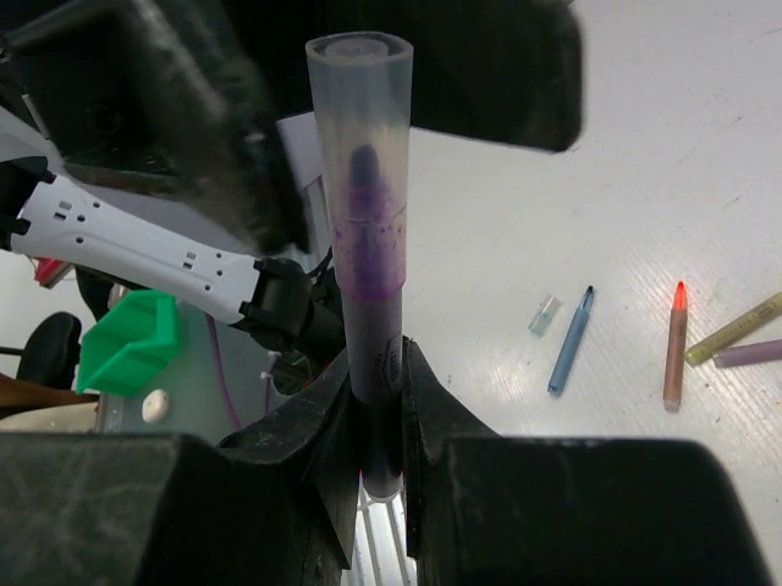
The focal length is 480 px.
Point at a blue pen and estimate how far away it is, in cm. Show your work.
Location: (577, 329)
Opposite edges: (553, 393), (592, 287)
Size in the image = sqrt((592 - 553)^2 + (393 - 287)^2) = 113 px
True size: about 10.5 cm
Distance from the camera = focal length * true size / size in the image = 480 * 10.5 / 113 = 44.6 cm
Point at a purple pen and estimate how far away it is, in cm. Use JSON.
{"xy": [359, 70], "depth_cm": 5.8}
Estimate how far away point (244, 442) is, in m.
0.074
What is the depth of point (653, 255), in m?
0.427
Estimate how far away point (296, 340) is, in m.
0.522
